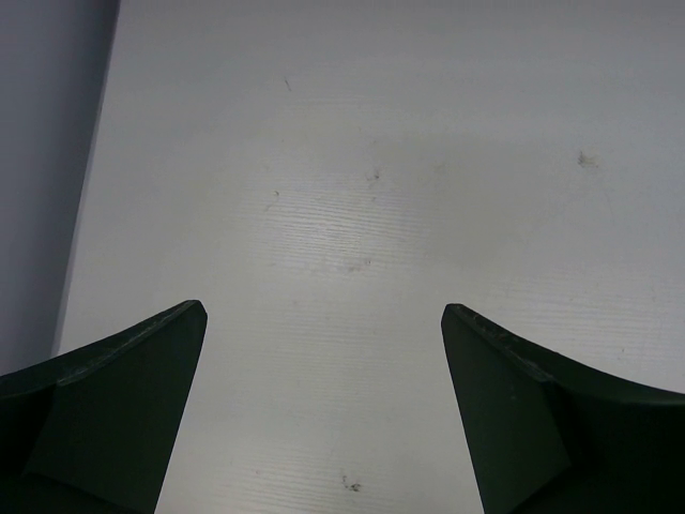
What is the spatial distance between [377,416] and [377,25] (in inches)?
14.94

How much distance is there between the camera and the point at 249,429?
0.36m

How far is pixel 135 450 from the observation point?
10.0cm

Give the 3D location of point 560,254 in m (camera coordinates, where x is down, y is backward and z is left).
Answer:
(-0.009, -0.369, -0.197)

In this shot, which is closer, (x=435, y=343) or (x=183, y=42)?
(x=435, y=343)

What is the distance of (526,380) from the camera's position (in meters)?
0.08

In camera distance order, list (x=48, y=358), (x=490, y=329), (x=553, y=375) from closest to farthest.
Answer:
(x=553, y=375) < (x=490, y=329) < (x=48, y=358)

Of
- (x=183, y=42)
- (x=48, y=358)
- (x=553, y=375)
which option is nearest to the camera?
(x=553, y=375)

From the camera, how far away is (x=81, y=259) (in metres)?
0.41

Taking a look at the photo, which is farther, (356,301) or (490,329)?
(356,301)

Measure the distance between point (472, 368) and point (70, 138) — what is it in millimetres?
477

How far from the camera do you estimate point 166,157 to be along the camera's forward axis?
416 millimetres

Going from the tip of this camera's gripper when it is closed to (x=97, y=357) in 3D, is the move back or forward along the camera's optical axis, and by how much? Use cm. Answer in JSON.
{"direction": "back", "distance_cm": 5.7}

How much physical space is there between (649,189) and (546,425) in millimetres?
395

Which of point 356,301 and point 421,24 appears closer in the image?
point 356,301

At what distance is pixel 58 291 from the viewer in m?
0.41

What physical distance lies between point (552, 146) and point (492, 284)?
0.471ft

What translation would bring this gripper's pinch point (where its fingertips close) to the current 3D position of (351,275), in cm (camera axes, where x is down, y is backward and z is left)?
(-0.6, -23.1, -1.8)

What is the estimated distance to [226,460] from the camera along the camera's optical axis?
361 mm

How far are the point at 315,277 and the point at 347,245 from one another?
0.04 m

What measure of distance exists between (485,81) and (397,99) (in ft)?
0.28

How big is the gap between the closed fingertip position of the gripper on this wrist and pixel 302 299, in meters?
0.23

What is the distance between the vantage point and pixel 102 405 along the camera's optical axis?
0.283ft

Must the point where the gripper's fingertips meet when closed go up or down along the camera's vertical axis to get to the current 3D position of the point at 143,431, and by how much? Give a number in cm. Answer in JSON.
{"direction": "down", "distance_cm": 2.5}

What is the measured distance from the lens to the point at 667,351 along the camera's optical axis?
0.35 meters

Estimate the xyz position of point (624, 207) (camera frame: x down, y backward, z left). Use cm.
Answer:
(-5.1, -37.2, -25.7)

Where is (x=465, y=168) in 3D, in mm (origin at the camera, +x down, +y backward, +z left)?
(-89, -390, -118)
